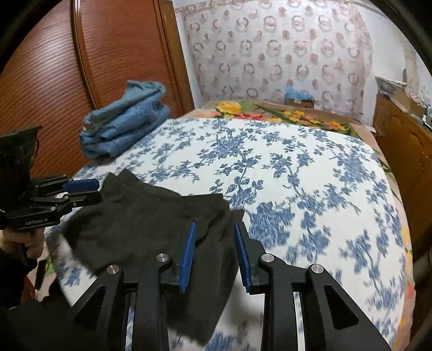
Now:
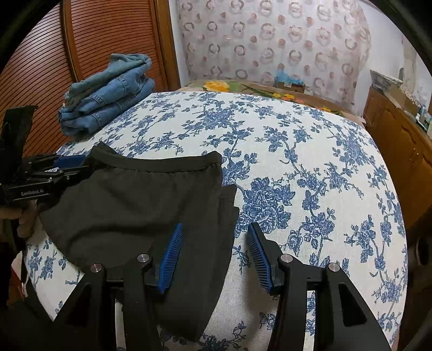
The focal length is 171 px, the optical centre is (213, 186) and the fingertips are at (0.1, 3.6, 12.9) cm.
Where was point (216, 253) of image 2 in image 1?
[225, 272]
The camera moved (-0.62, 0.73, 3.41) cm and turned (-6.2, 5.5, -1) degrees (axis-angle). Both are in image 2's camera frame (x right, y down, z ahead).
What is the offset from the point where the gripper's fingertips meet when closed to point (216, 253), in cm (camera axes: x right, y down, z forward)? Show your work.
In image 1: (225, 272)
Lens distortion: too large to triangulate
Estimated depth ≈ 12.3 cm
Right of the camera ≈ 0.2 cm
Down from the camera ≈ 5.1 cm
Offset = (right, down, depth) - fingertips = (0.2, 5.1, 12.3) - (0.1, 3.6, 12.9) = (0.1, 1.5, -0.6) cm
Between the fingers? maybe
